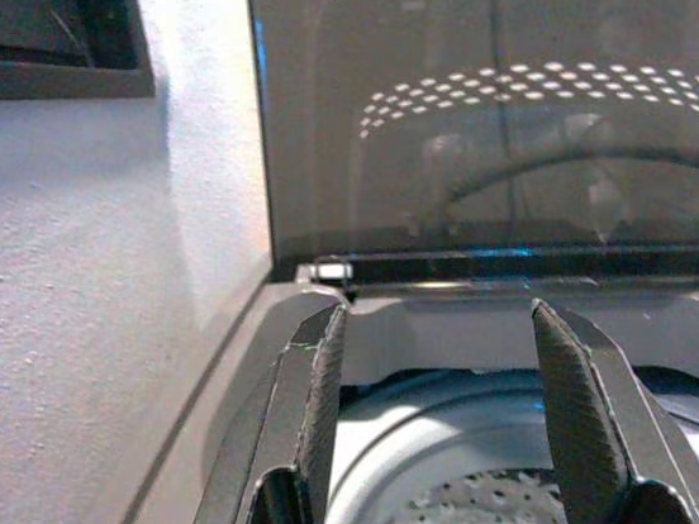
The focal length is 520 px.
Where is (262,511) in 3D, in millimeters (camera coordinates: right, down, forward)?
(-11, 32, 68)

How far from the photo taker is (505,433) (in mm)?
493

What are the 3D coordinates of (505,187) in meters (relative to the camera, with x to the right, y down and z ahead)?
(0.126, -0.060, 0.411)

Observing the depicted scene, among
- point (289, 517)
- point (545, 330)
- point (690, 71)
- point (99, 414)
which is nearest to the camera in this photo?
point (289, 517)

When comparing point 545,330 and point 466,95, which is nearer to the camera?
point 545,330

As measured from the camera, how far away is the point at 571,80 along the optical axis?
377mm

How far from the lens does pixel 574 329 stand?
89mm

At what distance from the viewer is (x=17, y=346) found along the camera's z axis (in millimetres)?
359

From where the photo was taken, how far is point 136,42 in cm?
49.5

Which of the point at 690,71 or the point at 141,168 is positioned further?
the point at 141,168

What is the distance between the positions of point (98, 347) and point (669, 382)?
1.602 ft

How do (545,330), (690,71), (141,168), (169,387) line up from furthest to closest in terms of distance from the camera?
(141,168)
(690,71)
(169,387)
(545,330)

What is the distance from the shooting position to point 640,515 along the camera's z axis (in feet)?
0.218

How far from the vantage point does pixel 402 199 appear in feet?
1.380

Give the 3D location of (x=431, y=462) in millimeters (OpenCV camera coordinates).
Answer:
(78, 191, 491)

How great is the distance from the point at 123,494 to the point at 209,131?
43.6 cm

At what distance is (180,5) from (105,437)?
0.417m

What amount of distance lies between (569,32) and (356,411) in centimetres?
35.0

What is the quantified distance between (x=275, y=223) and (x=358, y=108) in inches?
4.49

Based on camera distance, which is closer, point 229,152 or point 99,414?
point 99,414

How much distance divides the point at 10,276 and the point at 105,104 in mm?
184

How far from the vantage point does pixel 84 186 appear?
43.4 centimetres

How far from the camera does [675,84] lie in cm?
36.8
